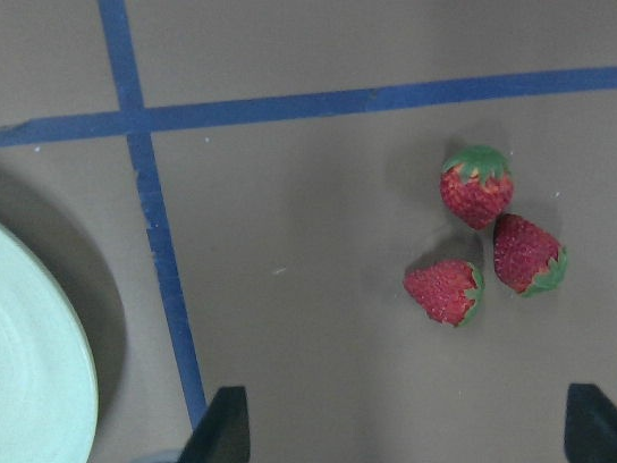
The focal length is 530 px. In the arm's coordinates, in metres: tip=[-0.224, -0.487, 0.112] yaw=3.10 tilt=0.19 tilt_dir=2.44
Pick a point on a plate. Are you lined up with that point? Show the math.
Plate: pixel (47, 397)
Going straight down, the gripper lands at: (363, 284)
Offset right in the image ≈ -0.147 m
Offset up in the image ≈ -0.039 m
Image right, in the arm's axes = (cos(yaw), sin(yaw)) = (cos(3.10), sin(3.10)) = (-0.999, 0.042)
Image up, in the arm's axes = (-sin(yaw), cos(yaw)) = (-0.042, -0.999)
Move = offset right × image right + offset up × image up = -0.147 × (-0.999, 0.042) + (-0.039) × (-0.042, -0.999) = (0.148, 0.033) m
Target = tip + move = (-0.224, -0.487) + (0.148, 0.033) = (-0.076, -0.454) m
Length of the move = √(0.148² + 0.033²) = 0.152 m
Lined up (within 0.02 m)? 0.152 ≥ 0.02, so no
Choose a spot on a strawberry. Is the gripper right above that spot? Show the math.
Strawberry: pixel (531, 260)
Going straight down, the gripper lands at: (363, 284)
Offset right in the image ≈ 0.071 m
Offset up in the image ≈ 0.016 m
Image right, in the arm's axes = (cos(yaw), sin(yaw)) = (cos(3.10), sin(3.10)) = (-0.999, 0.042)
Image up, in the arm's axes = (-sin(yaw), cos(yaw)) = (-0.042, -0.999)
Move = offset right × image right + offset up × image up = 0.071 × (-0.999, 0.042) + 0.016 × (-0.042, -0.999) = (-0.072, -0.013) m
Target = tip + move = (-0.224, -0.487) + (-0.072, -0.013) = (-0.296, -0.500) m
Length of the move = √((-0.072)² + (-0.013)²) = 0.073 m
Lined up (within 0.02 m)? 0.073 ≥ 0.02, so no
